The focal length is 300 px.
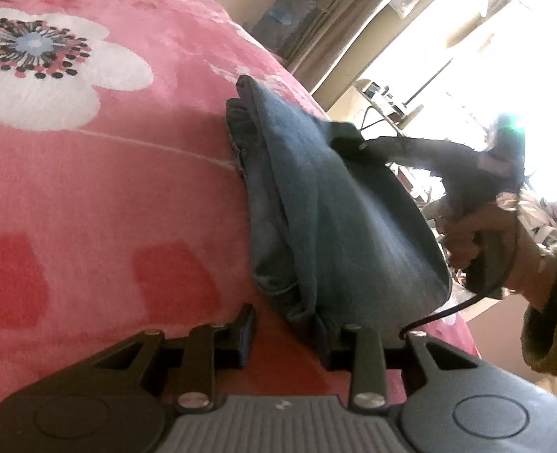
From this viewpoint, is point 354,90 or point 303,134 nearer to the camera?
point 303,134

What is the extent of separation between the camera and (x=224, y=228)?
7.05 inches

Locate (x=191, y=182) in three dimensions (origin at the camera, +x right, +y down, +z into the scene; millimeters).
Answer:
(-56, -29, 186)

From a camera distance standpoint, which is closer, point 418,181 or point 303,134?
point 303,134

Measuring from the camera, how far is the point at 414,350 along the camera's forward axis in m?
0.078

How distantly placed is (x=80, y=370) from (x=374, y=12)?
176.3 cm

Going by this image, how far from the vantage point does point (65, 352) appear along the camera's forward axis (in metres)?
0.084

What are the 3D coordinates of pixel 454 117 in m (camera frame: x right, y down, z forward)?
(1.654, -1.057, 2.358)

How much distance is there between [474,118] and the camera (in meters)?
2.207

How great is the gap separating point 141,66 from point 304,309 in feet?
0.861

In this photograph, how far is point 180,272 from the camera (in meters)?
0.141

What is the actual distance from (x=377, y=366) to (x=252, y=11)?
6.176ft

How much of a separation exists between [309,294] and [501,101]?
293.3cm

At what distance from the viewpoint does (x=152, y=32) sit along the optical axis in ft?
1.016

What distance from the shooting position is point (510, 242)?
0.664 ft

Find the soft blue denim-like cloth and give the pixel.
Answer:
(319,218)

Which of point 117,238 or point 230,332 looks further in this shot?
point 117,238

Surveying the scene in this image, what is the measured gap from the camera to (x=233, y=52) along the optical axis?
43.2cm
